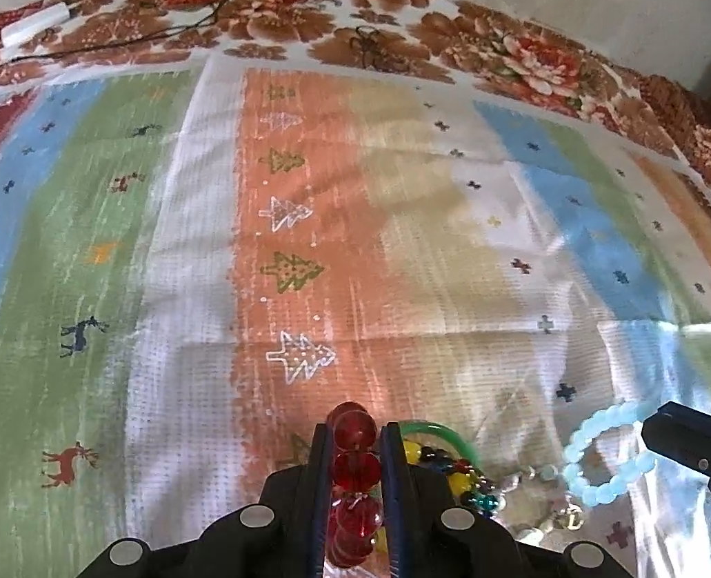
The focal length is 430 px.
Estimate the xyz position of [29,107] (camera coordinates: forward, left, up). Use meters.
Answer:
(0.384, 0.408, 0.245)

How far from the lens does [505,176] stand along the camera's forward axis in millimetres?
444

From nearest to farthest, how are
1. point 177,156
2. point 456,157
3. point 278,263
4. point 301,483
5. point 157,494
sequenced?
point 301,483 → point 157,494 → point 278,263 → point 177,156 → point 456,157

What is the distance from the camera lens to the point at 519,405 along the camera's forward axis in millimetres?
265

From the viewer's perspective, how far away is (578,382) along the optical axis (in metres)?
0.285

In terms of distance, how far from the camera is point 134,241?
0.288 metres

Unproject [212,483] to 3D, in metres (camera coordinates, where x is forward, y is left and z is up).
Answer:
(0.195, 0.075, -0.100)

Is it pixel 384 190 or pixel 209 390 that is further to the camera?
pixel 384 190

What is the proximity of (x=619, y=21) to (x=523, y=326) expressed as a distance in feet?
3.311

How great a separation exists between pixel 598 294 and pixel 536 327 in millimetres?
100

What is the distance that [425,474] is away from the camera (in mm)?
90

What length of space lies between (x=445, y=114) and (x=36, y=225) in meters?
0.479

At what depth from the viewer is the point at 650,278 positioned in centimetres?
39.7

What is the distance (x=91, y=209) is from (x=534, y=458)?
384 millimetres

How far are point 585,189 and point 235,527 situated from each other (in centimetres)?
55.8

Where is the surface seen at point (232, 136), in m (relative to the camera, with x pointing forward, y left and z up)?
(0.389, 0.121, 0.153)

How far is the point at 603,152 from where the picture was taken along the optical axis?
23.72 inches

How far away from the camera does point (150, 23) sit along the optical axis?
0.548 metres

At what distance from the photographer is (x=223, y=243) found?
30.3 cm

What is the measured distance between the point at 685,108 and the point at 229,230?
114.2 cm

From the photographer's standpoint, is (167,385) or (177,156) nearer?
(167,385)

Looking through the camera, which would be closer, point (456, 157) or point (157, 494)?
point (157, 494)

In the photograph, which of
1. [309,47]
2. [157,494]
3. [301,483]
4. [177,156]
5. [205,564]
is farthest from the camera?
[309,47]
